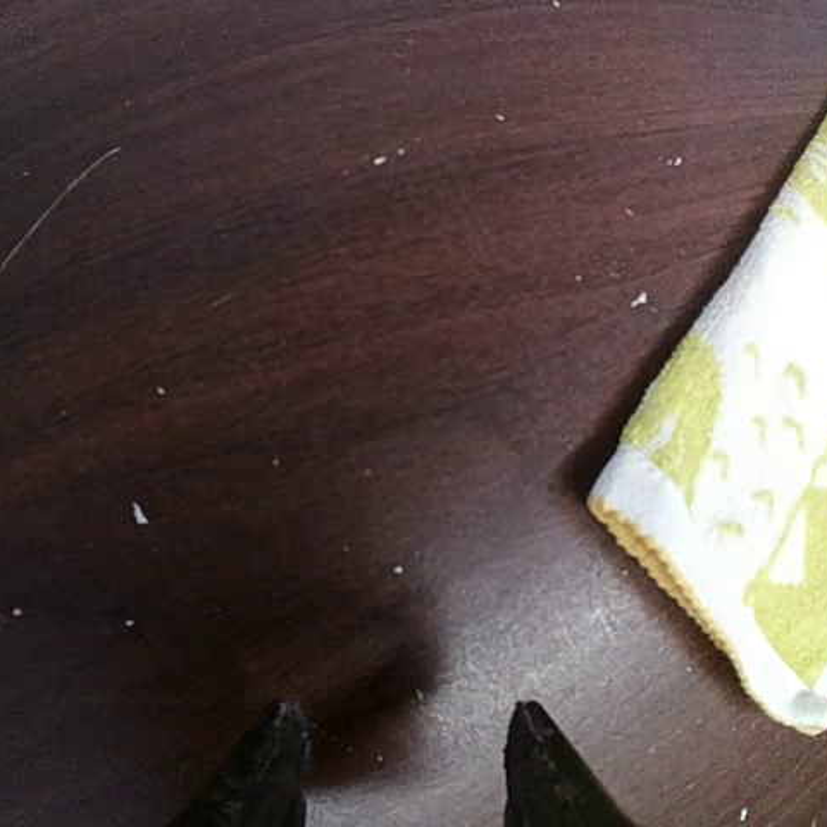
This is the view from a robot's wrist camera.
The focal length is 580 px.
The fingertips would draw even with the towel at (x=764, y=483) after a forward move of 0.050 m.
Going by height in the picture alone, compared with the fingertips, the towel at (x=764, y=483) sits higher.
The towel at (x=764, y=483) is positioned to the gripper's right.
